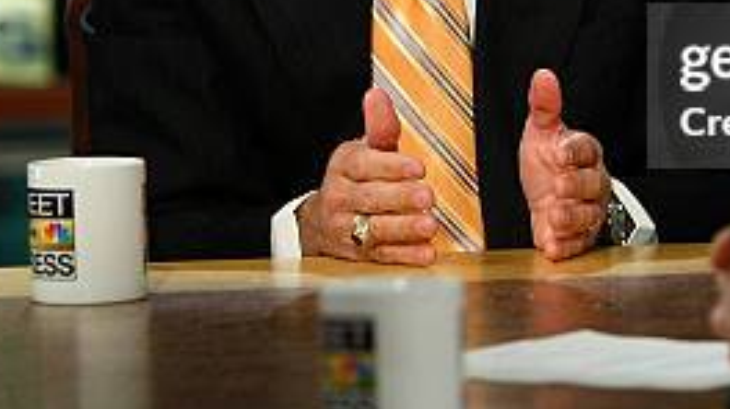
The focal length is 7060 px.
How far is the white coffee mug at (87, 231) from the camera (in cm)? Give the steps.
Opposite edges: (87, 157), (87, 305)
True size: about 10.1 cm
Size in the image = 305 - 157 = 148 px
Depth = focal length * true size / size in the image = 7060 * 10.1 / 148 = 481.8 cm
